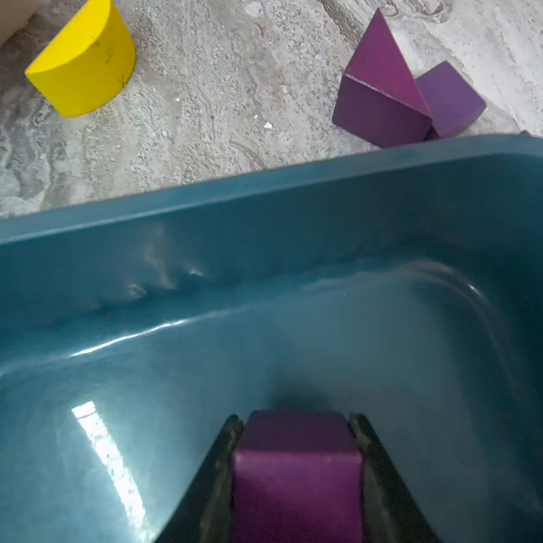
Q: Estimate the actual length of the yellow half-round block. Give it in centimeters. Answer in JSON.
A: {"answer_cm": 4.7}
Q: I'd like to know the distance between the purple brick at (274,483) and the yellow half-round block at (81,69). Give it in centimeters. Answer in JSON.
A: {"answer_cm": 16.5}
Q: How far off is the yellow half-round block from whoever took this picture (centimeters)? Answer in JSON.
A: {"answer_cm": 14.0}
